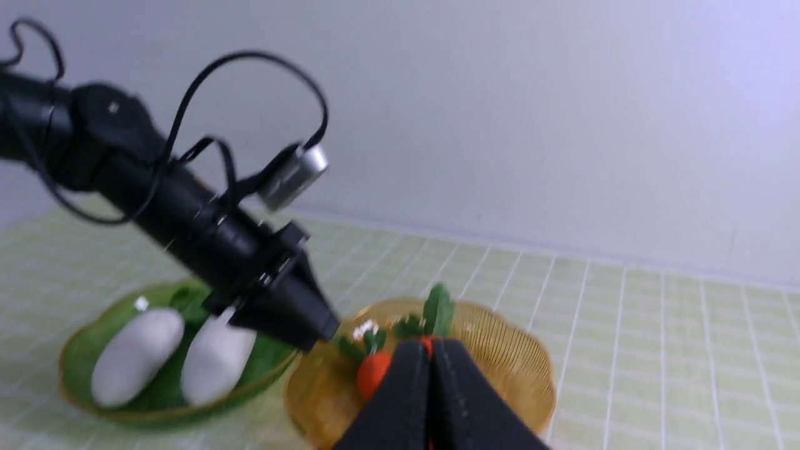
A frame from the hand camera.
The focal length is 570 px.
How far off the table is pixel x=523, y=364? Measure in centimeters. 2.6 centimeters
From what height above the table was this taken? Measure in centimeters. 38.5 centimeters
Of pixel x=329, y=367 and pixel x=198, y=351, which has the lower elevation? pixel x=329, y=367
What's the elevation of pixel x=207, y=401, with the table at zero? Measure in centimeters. 2.6 centimeters
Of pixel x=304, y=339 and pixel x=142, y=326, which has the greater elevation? pixel x=304, y=339
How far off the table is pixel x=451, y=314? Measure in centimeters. 4.1 centimeters
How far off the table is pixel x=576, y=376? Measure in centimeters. 0.0 centimeters
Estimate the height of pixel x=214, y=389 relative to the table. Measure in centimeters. 3.1 centimeters
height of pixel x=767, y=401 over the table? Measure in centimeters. 0.0 centimeters
